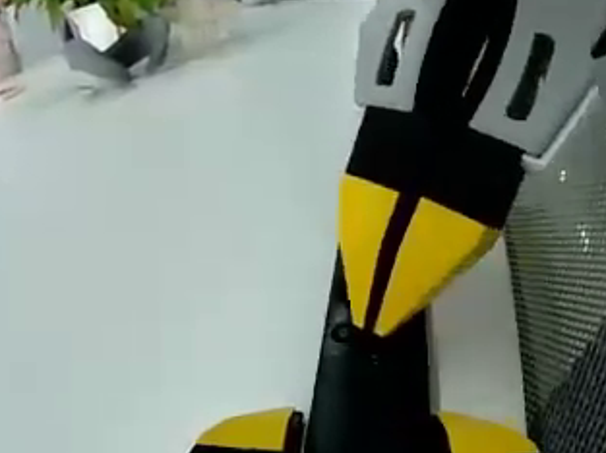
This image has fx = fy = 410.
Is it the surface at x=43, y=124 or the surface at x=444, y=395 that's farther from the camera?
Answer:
The surface at x=43, y=124
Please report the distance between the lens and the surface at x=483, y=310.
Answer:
6.2 inches
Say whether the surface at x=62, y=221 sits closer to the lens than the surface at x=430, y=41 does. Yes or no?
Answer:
No
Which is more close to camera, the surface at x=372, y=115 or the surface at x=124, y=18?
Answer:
The surface at x=372, y=115
